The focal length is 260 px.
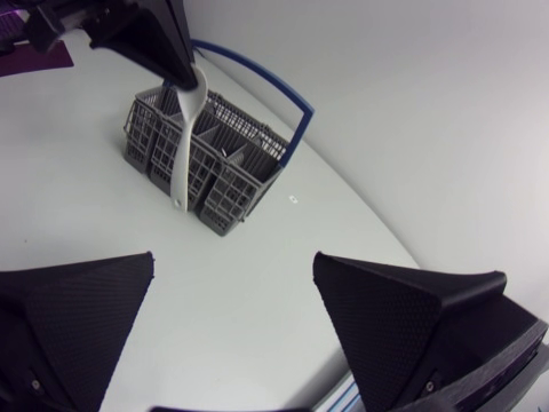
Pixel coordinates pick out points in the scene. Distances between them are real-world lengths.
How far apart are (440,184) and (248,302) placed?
0.57 meters

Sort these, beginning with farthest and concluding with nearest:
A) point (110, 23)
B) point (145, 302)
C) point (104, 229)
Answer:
point (104, 229), point (145, 302), point (110, 23)

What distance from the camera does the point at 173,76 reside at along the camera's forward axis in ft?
0.49

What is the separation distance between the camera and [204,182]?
0.33 m

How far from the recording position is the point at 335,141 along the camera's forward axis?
28.84 inches

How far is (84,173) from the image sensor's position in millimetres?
304

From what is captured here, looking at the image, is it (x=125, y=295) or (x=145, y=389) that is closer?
(x=125, y=295)

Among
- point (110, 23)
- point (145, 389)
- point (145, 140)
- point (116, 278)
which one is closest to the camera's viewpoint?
point (116, 278)

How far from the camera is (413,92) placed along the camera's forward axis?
561 mm

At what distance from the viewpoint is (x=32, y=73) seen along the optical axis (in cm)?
34.7

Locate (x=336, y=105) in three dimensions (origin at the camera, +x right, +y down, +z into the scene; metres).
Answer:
(0.186, -0.282, 0.695)

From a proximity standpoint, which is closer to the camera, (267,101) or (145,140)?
(145,140)

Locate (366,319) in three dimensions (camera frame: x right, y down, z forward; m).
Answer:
(0.031, 0.037, 0.076)

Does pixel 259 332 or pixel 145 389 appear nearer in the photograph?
pixel 145 389

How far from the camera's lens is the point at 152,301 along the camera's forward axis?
0.26 m

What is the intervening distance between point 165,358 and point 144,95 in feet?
1.13

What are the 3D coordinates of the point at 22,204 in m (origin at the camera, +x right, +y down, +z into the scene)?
(-0.319, 0.003, 0.215)

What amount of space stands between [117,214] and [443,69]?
76.1 cm

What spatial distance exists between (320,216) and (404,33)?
1.744 ft

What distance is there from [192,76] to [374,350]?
0.608 ft

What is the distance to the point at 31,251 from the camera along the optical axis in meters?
0.20

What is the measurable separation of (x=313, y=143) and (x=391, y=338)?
29.59 inches

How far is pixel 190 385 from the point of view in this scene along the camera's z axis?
0.22m
